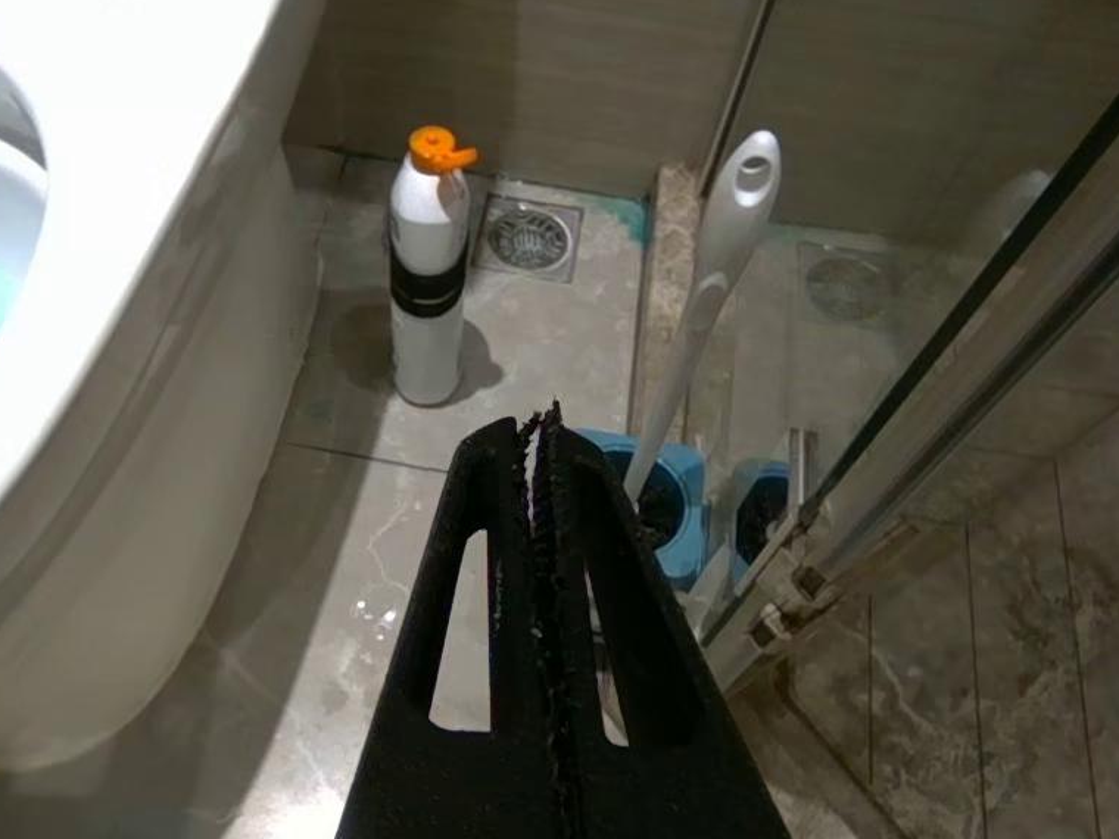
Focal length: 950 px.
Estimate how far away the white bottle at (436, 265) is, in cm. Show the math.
True span: about 5.7 cm
Edge pixels: (391, 262), (466, 268)
Span in the image = sqrt((466 - 391)^2 + (268 - 262)^2) = 75 px
Distance from the camera = focal length * true span / span in the image = 950 * 5.7 / 75 = 72.2 cm
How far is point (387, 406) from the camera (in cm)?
86.1
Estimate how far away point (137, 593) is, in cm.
66.2
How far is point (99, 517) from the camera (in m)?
0.547
